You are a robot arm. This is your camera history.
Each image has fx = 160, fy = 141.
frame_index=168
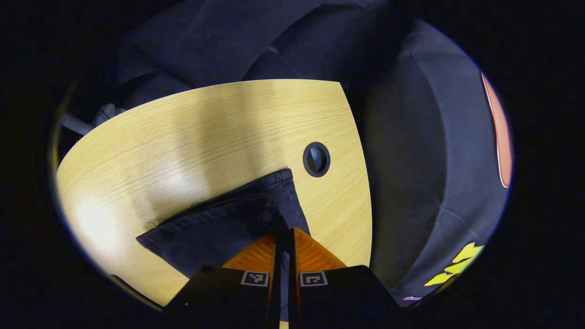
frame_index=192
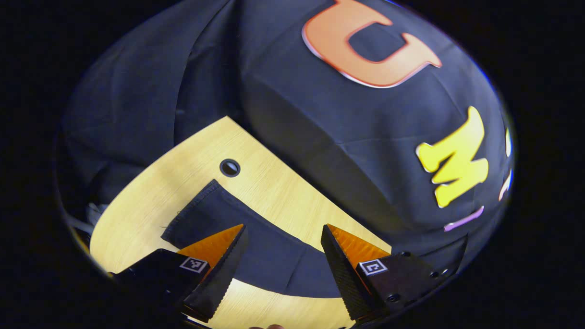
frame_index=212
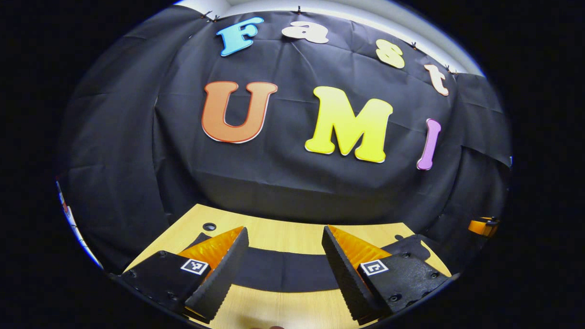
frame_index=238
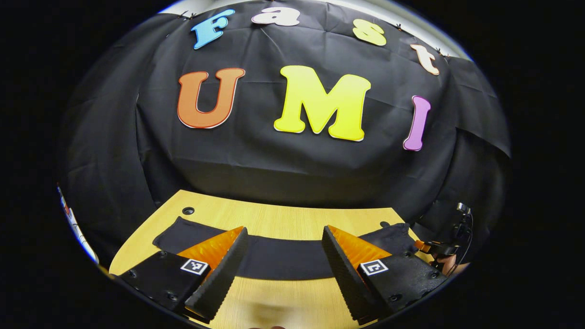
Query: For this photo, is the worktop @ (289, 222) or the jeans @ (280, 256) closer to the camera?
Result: The jeans are closest.
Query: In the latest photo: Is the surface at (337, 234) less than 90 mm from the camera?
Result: No
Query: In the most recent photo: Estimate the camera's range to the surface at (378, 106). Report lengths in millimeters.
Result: Somewhere near 501 mm.
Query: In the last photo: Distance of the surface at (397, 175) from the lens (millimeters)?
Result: The surface at (397, 175) sits about 604 mm away.
